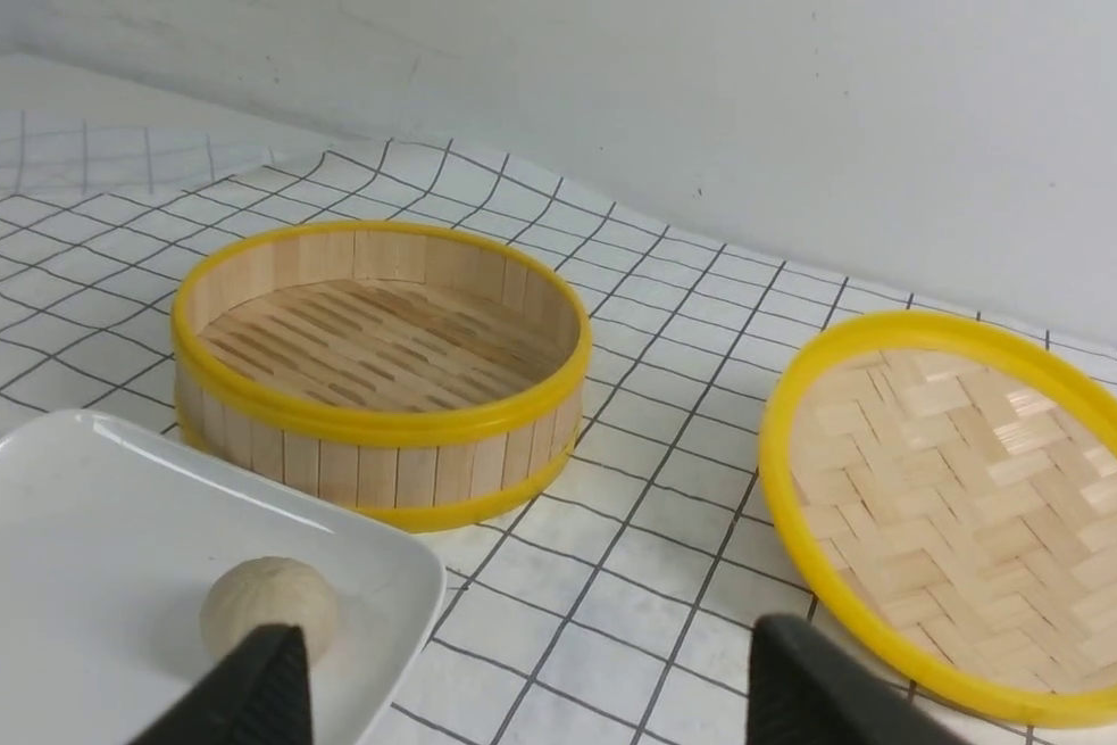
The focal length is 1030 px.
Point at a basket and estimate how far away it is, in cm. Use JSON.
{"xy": [381, 339], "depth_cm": 59.7}
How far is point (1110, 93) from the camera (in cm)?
65.6
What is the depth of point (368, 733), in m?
0.373
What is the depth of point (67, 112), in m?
0.924
